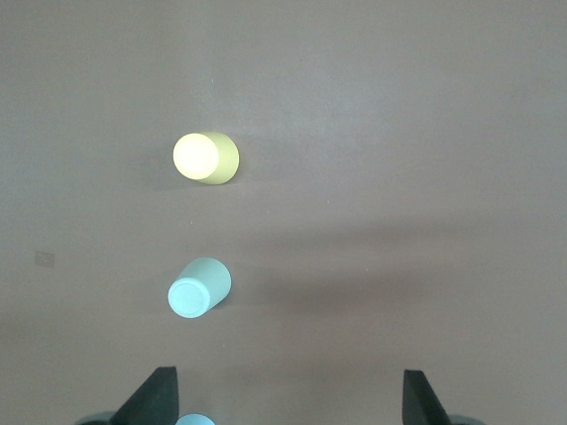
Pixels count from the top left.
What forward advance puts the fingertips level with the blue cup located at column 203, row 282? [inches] Approximately 13.7 inches.
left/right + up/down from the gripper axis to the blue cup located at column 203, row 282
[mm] It's 141 millimetres to the left and 39 millimetres down in the gripper's frame.
